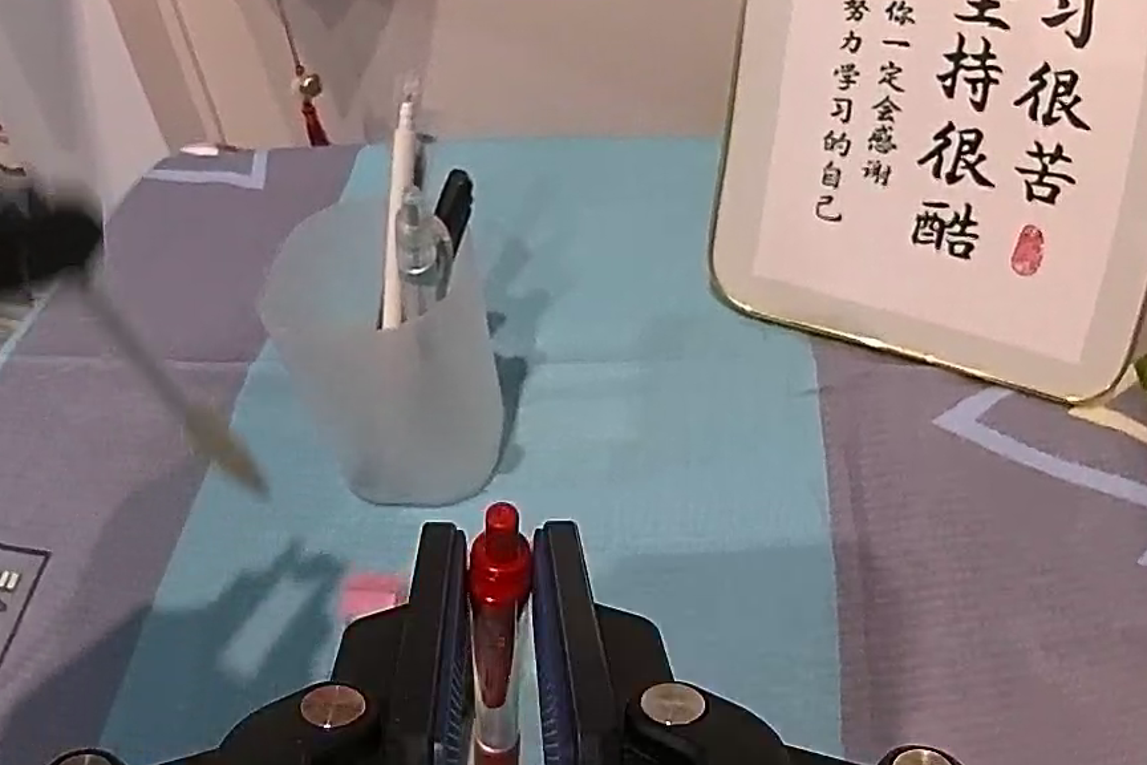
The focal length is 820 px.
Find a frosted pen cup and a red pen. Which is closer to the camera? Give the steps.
Frosted pen cup: pixel (405, 408), depth ≈ 26.5 cm
Red pen: pixel (501, 563), depth ≈ 11.4 cm
Comparison: 11.4 < 26.5
Closer to the camera: red pen
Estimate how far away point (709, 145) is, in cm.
45.2
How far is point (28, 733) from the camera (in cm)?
24.7
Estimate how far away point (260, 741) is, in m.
0.07
